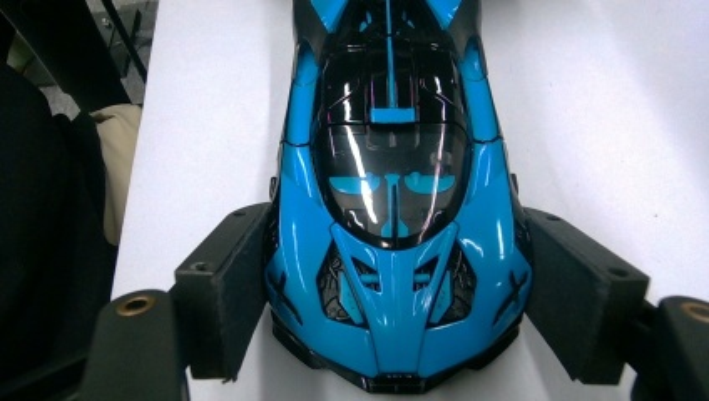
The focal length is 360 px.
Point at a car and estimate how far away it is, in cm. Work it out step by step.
Location: (397, 246)
Endpoints: (271, 196), (515, 196)
Apparent size = 515 - 271 = 244 px
Real size ~ 5.4 cm
Distance from the camera = focal length * real size / apparent size = 360 * 5.4 / 244 = 8.0 cm
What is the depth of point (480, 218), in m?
0.076
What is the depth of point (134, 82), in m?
1.066
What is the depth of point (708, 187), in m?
0.118
